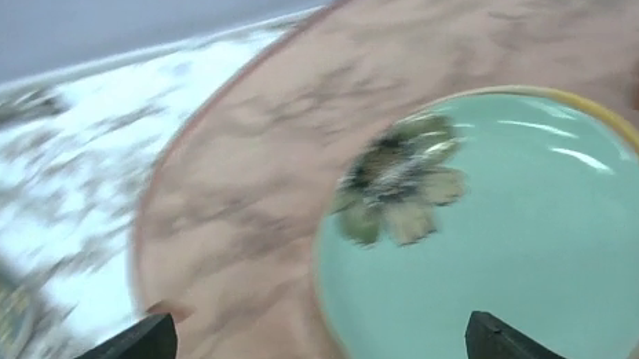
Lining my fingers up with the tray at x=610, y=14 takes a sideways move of 21.8 cm right.
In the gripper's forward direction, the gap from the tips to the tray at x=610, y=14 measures 32.7 cm.
